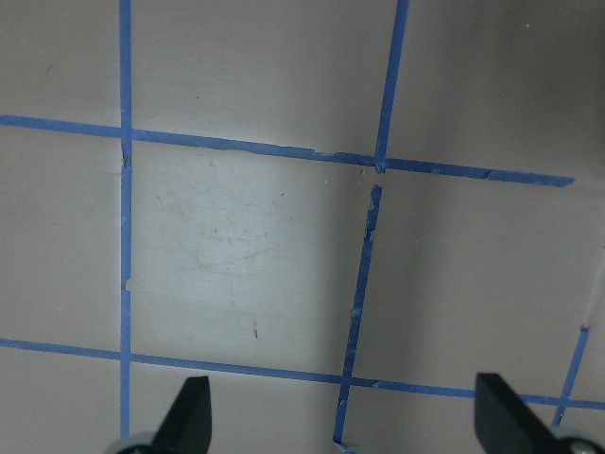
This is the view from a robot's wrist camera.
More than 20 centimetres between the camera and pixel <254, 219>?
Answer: Yep.
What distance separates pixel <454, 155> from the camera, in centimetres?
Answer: 41 centimetres.
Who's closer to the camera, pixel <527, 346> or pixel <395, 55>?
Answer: Pixel <395, 55>.
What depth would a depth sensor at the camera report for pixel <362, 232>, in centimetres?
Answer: 43 centimetres.
